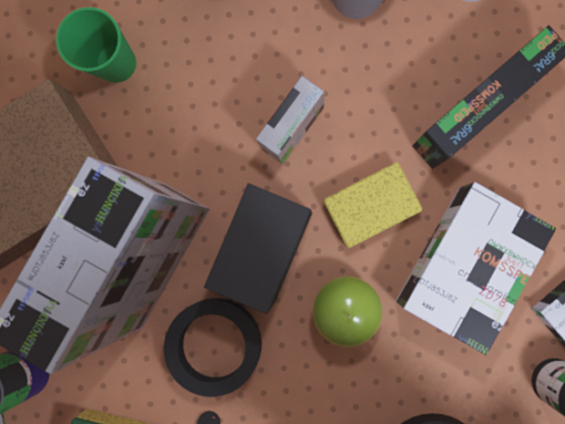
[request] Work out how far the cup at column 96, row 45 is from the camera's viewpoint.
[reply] 64.8 cm.
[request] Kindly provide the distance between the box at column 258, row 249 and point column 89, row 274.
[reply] 16.8 cm.
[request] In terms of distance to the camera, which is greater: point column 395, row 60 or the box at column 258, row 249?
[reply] Point column 395, row 60.
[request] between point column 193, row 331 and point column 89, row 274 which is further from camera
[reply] Point column 193, row 331.
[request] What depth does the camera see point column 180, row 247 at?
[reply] 61.2 cm.
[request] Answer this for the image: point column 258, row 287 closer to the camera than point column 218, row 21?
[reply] Yes.
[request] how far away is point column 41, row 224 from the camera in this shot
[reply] 60.5 cm.
